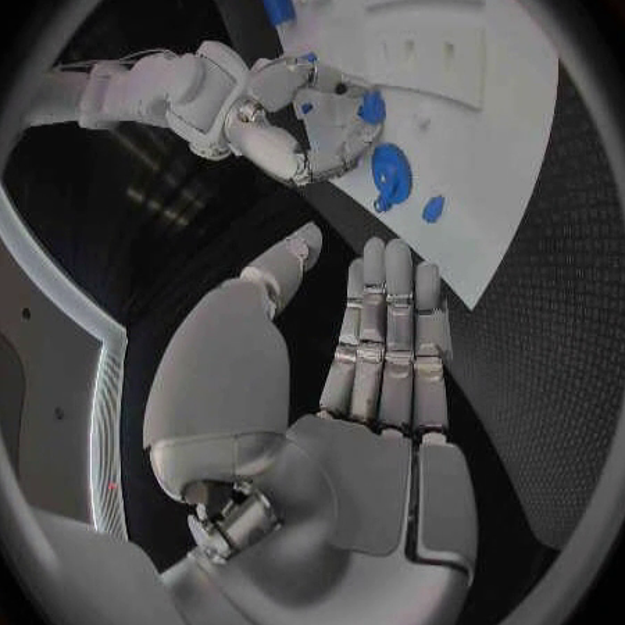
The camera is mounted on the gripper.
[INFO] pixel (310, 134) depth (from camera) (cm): 30.2
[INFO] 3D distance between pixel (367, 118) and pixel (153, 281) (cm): 185.2
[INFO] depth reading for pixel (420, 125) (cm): 12.0
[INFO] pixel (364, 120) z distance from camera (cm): 15.7
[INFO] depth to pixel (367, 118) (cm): 15.4
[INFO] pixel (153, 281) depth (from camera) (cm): 129.4
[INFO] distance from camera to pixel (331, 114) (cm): 20.8
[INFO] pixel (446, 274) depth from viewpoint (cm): 19.0
